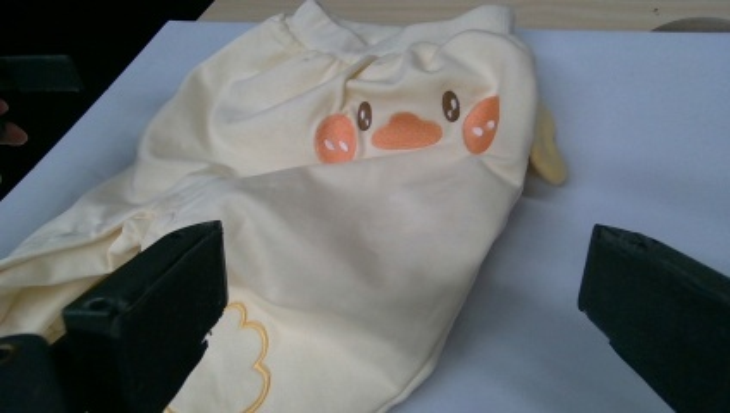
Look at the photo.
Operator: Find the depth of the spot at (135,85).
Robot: 446 millimeters
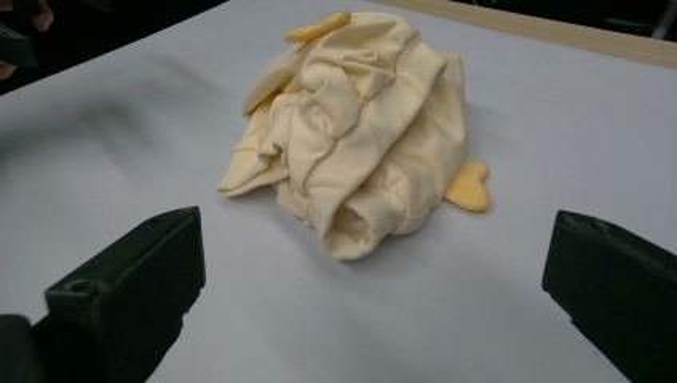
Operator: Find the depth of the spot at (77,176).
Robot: 314 millimeters
